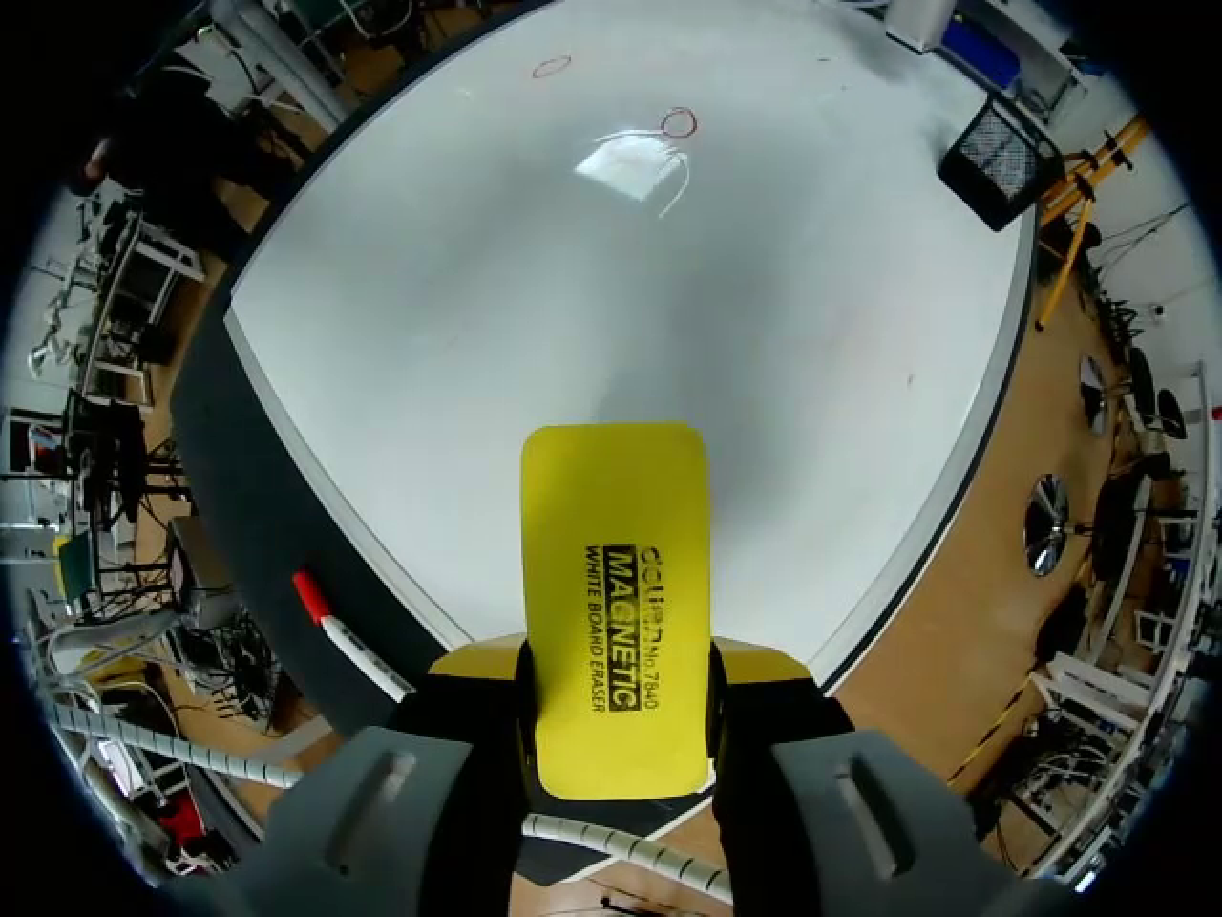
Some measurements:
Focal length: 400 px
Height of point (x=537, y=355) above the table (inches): 0
